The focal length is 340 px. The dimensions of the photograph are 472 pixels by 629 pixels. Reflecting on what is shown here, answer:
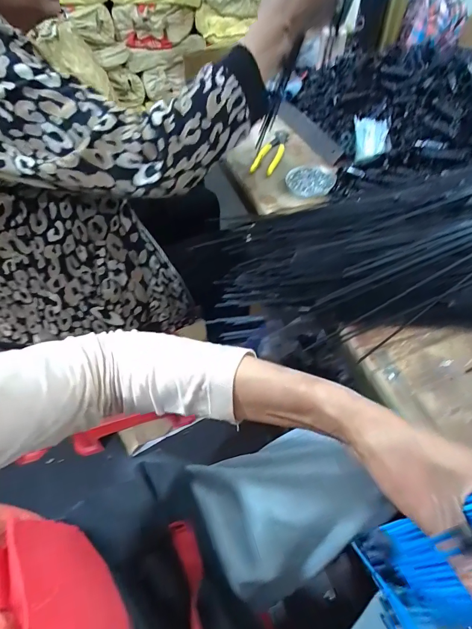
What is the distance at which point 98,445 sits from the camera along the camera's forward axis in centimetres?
105.6

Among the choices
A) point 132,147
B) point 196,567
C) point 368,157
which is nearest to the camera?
point 196,567

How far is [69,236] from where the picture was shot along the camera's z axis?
54.3 cm

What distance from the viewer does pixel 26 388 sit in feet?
0.79

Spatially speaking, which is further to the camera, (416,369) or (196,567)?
(416,369)

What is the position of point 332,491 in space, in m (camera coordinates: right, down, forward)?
(0.110, 0.201, 0.386)

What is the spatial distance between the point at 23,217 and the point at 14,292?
0.14 metres

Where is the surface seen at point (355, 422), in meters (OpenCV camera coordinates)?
(0.080, 0.073, 0.228)

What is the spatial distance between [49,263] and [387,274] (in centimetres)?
51.1

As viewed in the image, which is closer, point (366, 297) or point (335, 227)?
point (366, 297)

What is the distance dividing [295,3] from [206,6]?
1.64 m

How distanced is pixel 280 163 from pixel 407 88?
1.008ft

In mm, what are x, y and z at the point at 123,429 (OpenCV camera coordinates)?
(-347, 354, 1050)

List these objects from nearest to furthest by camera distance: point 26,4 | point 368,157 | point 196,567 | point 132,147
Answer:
point 196,567
point 132,147
point 26,4
point 368,157

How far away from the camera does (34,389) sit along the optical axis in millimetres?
245

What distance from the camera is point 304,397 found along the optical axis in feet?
0.81

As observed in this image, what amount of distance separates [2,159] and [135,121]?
6.42 inches

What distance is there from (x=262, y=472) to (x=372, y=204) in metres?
0.39

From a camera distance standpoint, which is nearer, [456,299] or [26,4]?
[456,299]

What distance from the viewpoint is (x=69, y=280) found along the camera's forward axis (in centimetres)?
58.4

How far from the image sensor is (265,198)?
1.981ft

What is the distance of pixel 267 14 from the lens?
41.2 centimetres

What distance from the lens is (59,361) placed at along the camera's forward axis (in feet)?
0.93
